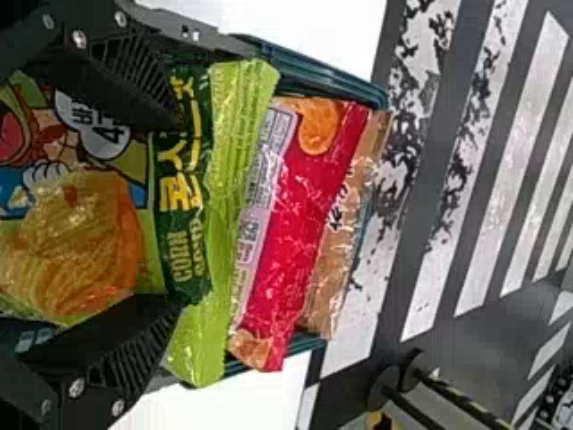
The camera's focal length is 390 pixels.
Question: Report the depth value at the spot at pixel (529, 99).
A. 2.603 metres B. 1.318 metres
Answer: A

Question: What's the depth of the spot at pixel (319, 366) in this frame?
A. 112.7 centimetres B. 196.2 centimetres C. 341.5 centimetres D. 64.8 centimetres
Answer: B

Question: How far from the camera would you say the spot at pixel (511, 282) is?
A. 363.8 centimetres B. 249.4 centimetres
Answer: A

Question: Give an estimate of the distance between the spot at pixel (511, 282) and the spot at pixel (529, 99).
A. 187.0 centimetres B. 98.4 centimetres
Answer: A

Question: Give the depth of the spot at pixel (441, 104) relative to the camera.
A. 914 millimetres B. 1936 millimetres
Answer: B

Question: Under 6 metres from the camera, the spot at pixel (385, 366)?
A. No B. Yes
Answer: B

